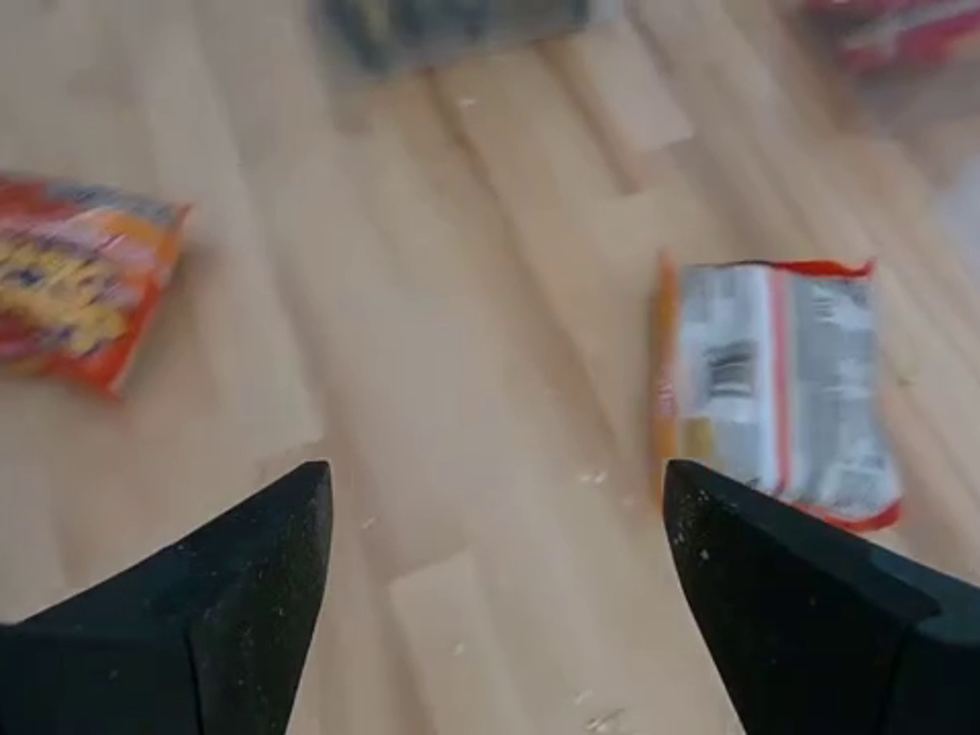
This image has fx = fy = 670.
Prompt: The loose packet — left of the gripper or not? Write 1 for yes and 0 for no.
Response: 0

Prompt: How far forward along the gripper's axis does the loose packet sit relative to the gripper's fingertips (centimetres)? Leave out the unit.
Response: 19.8

